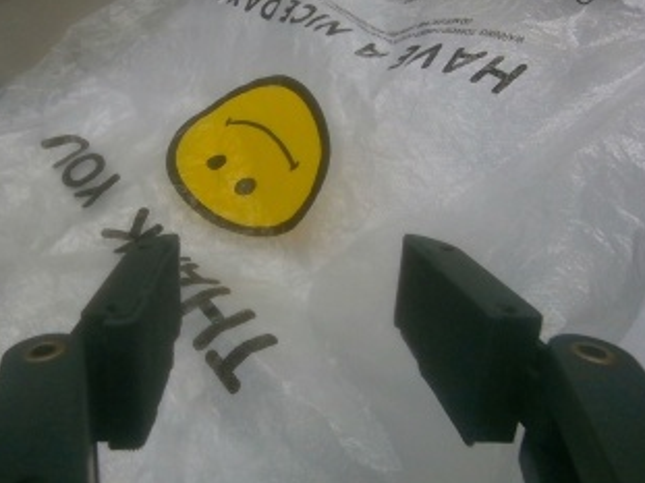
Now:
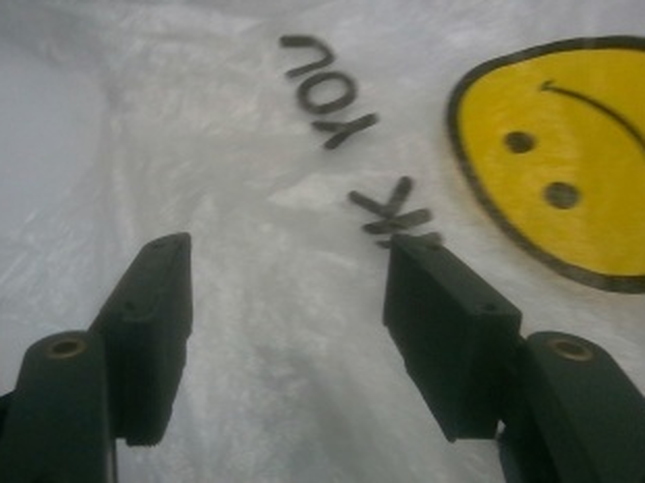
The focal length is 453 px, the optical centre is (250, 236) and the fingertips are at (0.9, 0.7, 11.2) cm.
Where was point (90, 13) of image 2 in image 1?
out of view
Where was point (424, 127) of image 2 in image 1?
[152, 172]
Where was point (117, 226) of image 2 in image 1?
out of view
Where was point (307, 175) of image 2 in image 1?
[70, 228]
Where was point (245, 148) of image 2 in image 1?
[22, 225]
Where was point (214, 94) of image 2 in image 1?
out of view
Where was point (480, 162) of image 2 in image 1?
[192, 182]
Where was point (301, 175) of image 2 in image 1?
[65, 230]
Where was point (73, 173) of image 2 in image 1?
out of view
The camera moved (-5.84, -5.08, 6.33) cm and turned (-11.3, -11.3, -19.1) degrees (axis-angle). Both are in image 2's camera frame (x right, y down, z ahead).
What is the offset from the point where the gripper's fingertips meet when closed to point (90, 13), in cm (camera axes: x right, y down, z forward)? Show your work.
Match in image 1: out of view, so can't triangulate
Depth by eye ≈ 25.2 cm
Right of the camera = (x − centre x) × depth ÷ focal length = (90 − 250) × 25.2 ÷ 453 = -8.9 cm
Down from the camera = (y − centre y) × depth ÷ focal length = (13 − 236) × 25.2 ÷ 453 = -12.4 cm
From the fingertips = (right, down, depth) − fingertips = (-8.9, -12.4, 25.2) − (0.9, 0.7, 11.2) = (-9.8, -13.1, 14.0) cm
Would the fingertips close on that exact spot? no
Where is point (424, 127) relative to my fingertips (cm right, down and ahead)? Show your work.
Match in image 1: (152, 172)
Lens distortion: small
Corrected for the turn = (152, 172) rotated by (11.3, 11.3, 19.1) degrees = (281, 65)
Disparity in x = 281 − 424 = -143 px
Pixels from centre = 281 − 250 = 31 px
Depth = (focal length × move right − pixels from centre × move ahead) ÷ disparity = (453 × (-5.84) − 31 × 6.33) ÷ (-143) = (-2645.52 − 196.23) ÷ (-143) = -2841.75 ÷ (-143) = 19.9 cm
Right of the camera = (x − centre x) × depth ÷ focal length = (424 − 250) × 19.9 ÷ 453 = 7.6 cm
Down from the camera = (y − centre y) × depth ÷ focal length = (127 − 236) × 19.9 ÷ 453 = -4.8 cm
From the fingertips = (right, down, depth) − fingertips = (7.6, -4.8, 19.9) − (0.9, 0.7, 11.2) = (6.7, -5.5, 8.7) cm
Would the fingertips close on that exact spot? no
